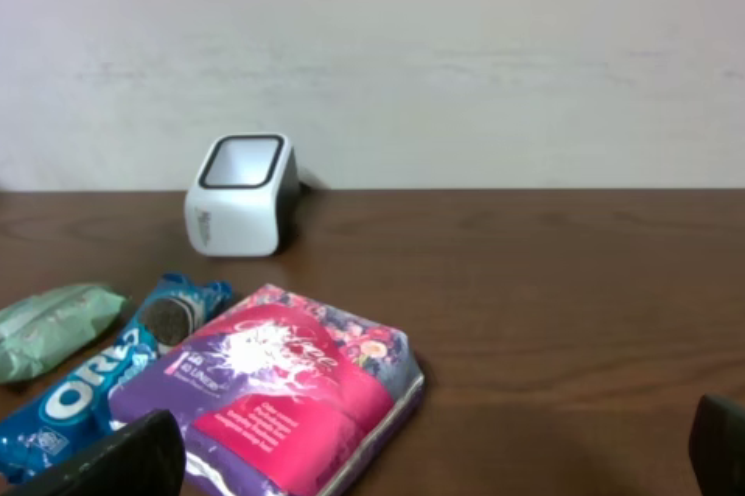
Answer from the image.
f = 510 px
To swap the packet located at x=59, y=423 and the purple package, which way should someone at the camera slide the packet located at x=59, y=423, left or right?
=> Right.
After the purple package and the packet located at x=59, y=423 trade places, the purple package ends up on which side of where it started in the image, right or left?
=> Left.
